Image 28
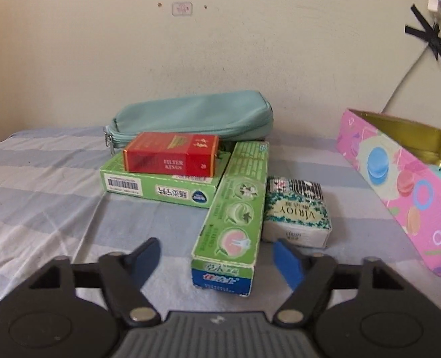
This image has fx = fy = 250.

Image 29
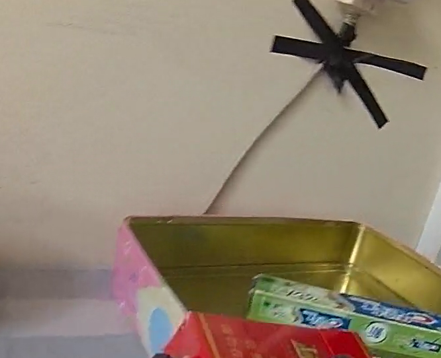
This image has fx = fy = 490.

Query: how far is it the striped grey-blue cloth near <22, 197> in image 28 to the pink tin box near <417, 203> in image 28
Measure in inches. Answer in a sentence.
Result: My estimate is 17.4 inches.
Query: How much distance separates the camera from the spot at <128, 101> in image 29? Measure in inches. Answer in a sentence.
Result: I'd estimate 18.4 inches.
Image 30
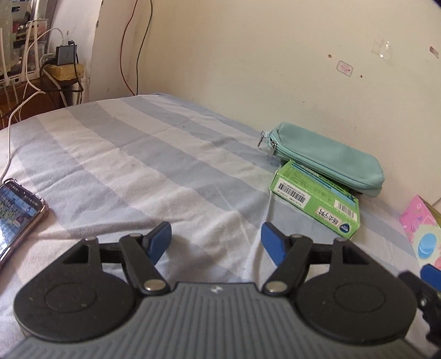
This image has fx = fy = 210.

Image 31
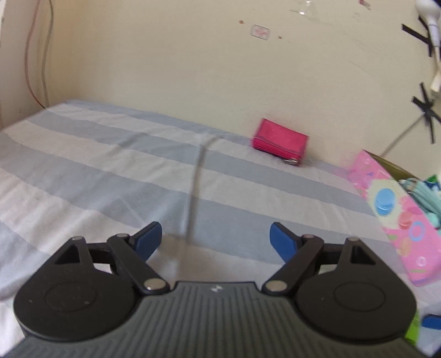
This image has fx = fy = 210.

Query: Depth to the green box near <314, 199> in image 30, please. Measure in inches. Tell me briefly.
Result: Somewhere near 8.9 inches.
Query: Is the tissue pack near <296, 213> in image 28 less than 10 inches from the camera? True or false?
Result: true
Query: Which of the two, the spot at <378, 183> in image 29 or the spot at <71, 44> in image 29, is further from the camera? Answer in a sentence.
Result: The more distant is the spot at <378, 183> in image 29.
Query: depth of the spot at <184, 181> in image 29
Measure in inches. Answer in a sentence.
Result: Its depth is about 20.5 inches.
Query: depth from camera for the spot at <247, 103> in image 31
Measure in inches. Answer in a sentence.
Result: It's 15.5 inches away.
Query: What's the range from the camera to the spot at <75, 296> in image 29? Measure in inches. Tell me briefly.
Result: Looks like 17.0 inches.
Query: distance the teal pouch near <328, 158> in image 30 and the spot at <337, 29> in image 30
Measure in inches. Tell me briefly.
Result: Straight line: 11.3 inches.
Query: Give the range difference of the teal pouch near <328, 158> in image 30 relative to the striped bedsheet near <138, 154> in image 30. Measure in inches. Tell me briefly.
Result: 2.0 inches behind.
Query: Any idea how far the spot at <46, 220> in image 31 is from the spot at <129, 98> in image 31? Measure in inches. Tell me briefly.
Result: roughly 13.8 inches
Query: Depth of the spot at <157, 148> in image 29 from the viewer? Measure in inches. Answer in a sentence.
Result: It's roughly 19.6 inches from the lens.
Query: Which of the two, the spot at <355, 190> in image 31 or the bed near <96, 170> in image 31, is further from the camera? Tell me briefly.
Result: Probably the spot at <355, 190> in image 31.
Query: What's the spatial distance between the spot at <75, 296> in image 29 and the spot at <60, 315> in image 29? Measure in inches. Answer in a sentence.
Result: That's roughly 1.5 inches.
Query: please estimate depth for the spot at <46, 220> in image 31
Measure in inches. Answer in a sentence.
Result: I'd estimate 5.5 inches.
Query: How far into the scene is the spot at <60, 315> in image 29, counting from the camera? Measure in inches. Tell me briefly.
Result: Depth: 15.5 inches.
